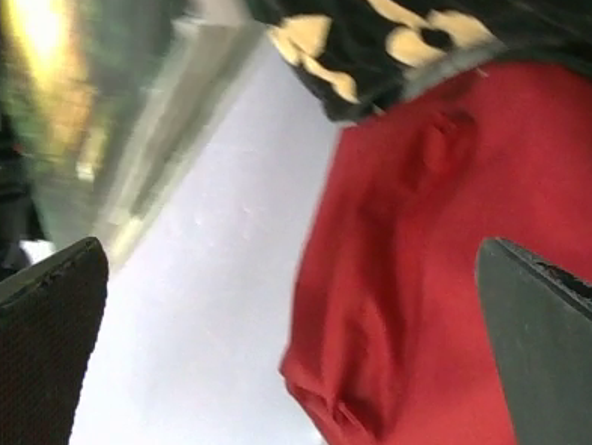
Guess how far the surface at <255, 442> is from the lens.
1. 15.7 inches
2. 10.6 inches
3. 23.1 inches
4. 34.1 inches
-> 4
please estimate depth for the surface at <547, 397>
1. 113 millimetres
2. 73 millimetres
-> 1
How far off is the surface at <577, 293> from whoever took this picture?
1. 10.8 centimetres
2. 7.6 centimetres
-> 1
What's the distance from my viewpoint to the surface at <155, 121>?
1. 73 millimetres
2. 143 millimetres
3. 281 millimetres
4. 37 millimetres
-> 2
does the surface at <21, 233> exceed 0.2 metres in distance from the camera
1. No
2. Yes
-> 2
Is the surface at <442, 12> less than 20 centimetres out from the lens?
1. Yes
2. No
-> 2
